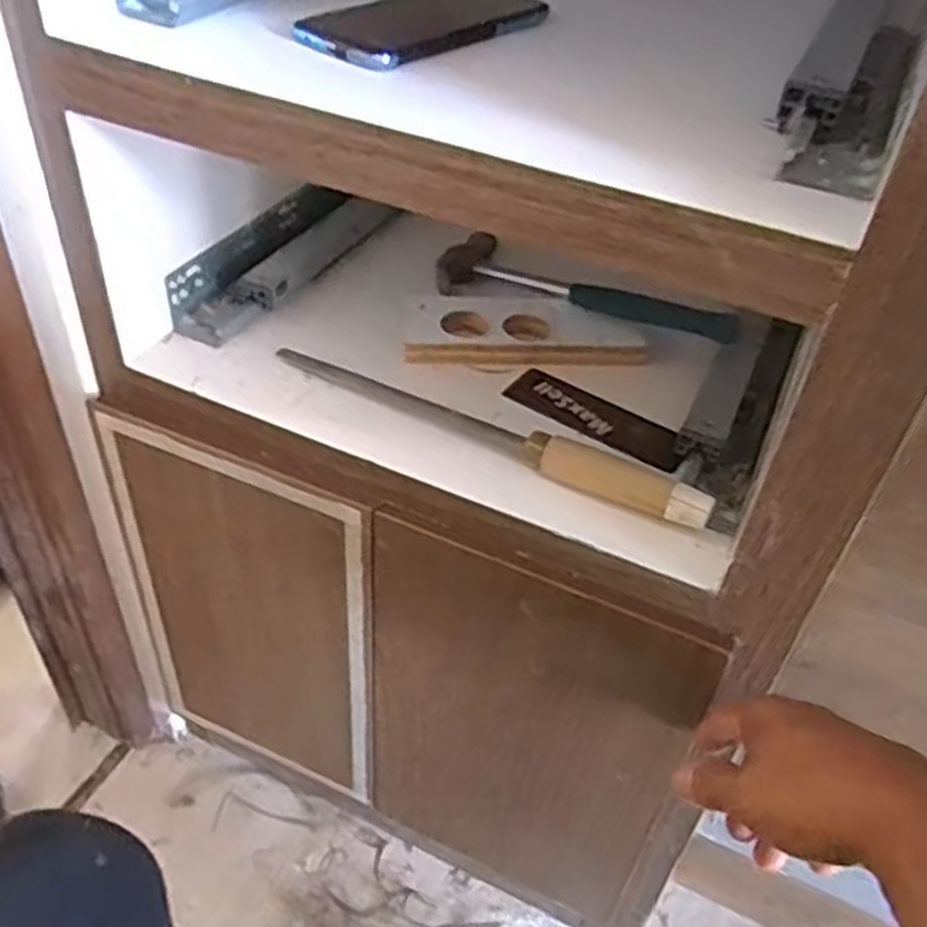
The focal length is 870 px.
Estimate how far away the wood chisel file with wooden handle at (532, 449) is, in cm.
56.8
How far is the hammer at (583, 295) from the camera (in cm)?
67.4
